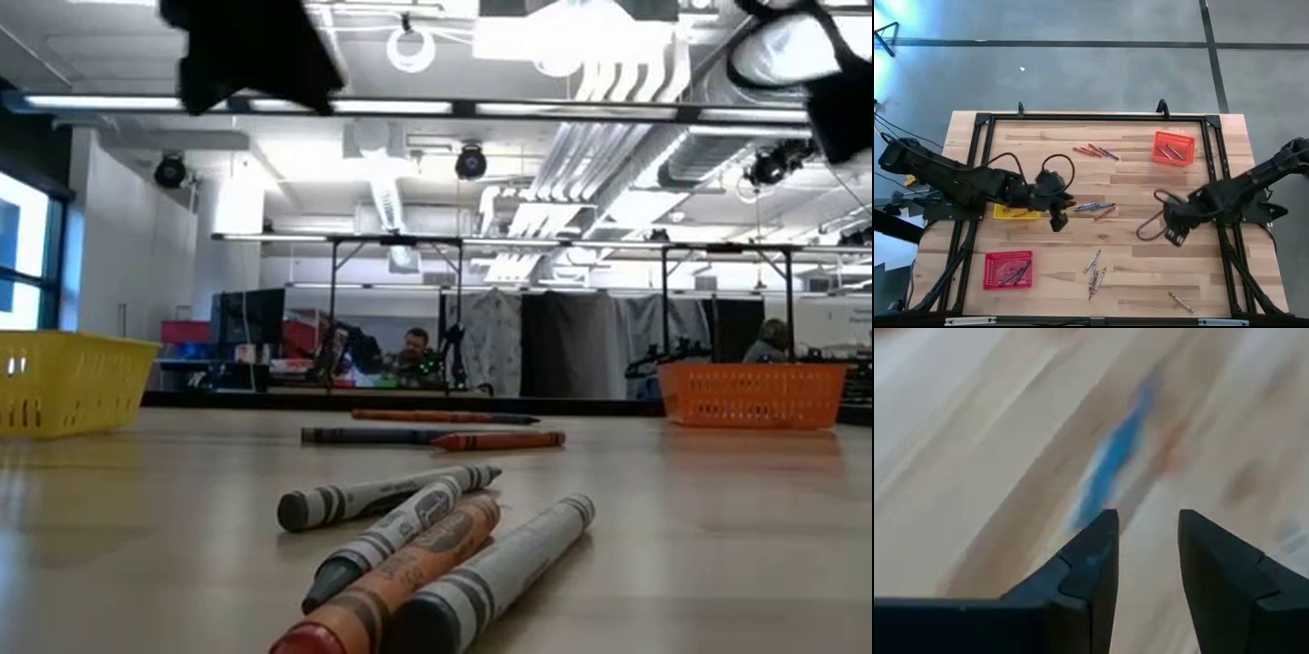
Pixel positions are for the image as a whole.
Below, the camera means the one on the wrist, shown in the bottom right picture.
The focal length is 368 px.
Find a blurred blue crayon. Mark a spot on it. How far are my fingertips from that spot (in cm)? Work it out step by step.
Where the fingertips would meet: at (1152, 528), depth ≈ 11.0 cm
Blurred blue crayon: at (1114, 464), depth ≈ 29.5 cm
Forward = object depth − fingertip depth = 29.5 − 11.0 = 18.5 cm
Right of the fingertips ≈ -1.3 cm
Down from the fingertips ≈ -1.9 cm
Straight-line distance = √(forward² + right² + down²) = √(18.5² + (-1.3)² + (-1.9)²) = 18.6 cm
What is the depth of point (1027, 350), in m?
0.313
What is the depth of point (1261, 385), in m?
0.350
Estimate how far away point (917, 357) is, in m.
0.291
